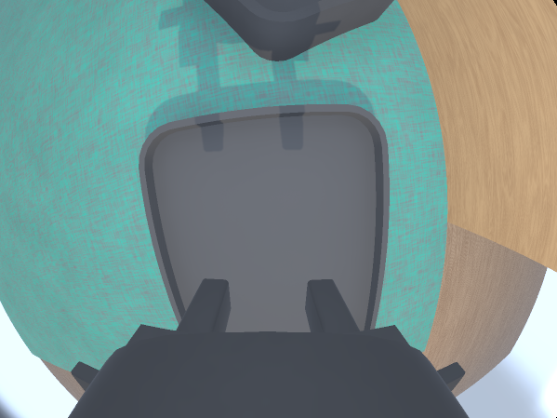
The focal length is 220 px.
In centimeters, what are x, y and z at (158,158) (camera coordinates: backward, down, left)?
(-12.4, -3.3, 7.8)

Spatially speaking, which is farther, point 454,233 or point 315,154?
point 454,233

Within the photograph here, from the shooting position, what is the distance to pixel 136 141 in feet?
0.405

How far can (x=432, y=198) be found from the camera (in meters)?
0.144

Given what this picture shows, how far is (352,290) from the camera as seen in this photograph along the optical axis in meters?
0.152

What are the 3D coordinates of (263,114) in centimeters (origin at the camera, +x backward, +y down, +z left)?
(-11.3, -5.3, 0.8)

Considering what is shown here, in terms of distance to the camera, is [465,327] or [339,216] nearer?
[339,216]

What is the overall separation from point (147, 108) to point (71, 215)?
0.389ft

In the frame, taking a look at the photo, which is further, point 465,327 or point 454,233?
point 465,327

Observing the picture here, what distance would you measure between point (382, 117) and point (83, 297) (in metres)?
0.312

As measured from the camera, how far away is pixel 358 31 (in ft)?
0.377

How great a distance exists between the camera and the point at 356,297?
154 millimetres

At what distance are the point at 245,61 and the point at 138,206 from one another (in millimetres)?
122

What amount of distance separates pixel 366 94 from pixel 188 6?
0.148 meters

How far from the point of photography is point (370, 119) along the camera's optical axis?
0.117 metres

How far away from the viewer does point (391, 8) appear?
10.9 cm

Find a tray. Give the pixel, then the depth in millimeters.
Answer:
[271, 209], 136 millimeters

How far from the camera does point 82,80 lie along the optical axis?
0.350 ft
